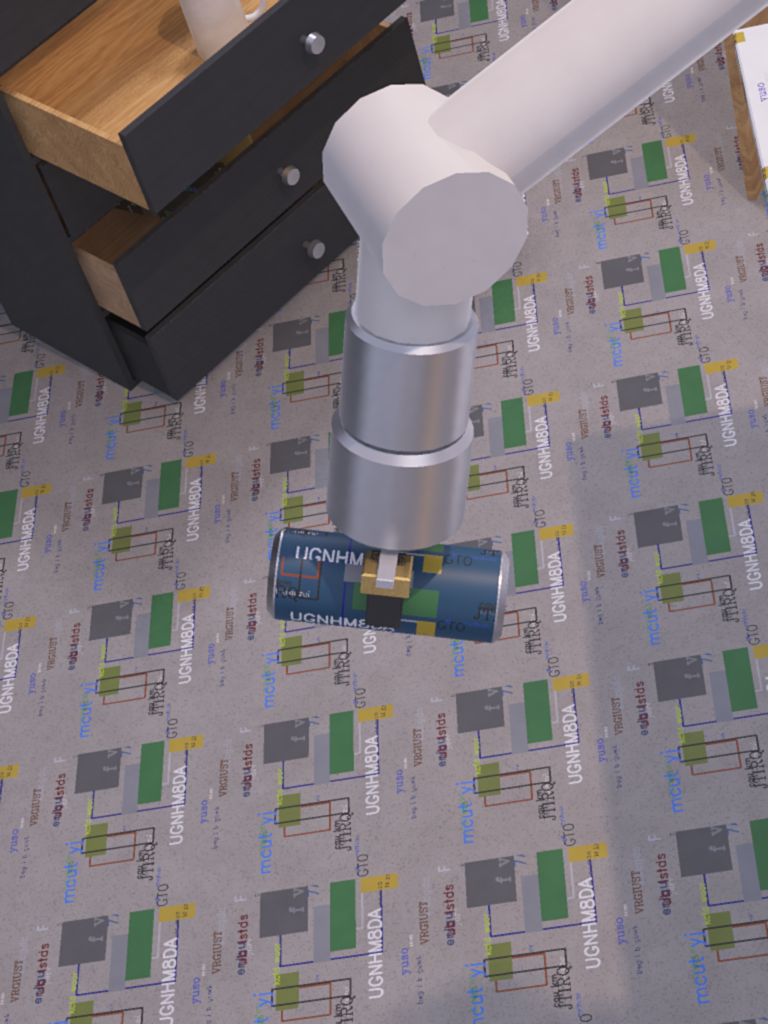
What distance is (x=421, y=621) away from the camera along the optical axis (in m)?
1.204

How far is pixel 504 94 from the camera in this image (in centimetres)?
103.8

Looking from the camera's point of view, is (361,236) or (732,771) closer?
(361,236)

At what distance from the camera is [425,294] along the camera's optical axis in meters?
1.065

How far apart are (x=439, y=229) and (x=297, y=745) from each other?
1.636 m

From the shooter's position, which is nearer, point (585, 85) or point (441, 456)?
point (585, 85)

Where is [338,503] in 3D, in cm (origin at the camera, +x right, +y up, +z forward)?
(-2.5, 0.5, 116.4)

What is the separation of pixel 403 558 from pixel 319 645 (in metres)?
1.549

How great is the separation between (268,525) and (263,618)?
0.160 m

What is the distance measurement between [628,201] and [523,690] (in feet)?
2.889

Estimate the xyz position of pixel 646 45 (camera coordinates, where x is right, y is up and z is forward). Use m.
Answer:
(0.125, 0.223, 1.025)

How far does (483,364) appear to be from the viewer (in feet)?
9.768

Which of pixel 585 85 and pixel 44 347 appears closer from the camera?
pixel 585 85

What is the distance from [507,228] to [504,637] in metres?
1.623

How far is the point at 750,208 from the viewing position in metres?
3.059

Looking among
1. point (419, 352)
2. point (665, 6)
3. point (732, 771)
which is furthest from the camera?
point (732, 771)

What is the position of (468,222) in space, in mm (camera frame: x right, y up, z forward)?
(41, 141, 1045)

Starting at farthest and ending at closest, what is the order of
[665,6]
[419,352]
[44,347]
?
[44,347] → [419,352] → [665,6]

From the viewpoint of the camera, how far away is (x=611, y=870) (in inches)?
94.32

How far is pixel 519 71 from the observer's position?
1.037m

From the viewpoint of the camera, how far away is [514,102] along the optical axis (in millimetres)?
1036

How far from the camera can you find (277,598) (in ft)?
3.947

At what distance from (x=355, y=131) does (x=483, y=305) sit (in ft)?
6.548
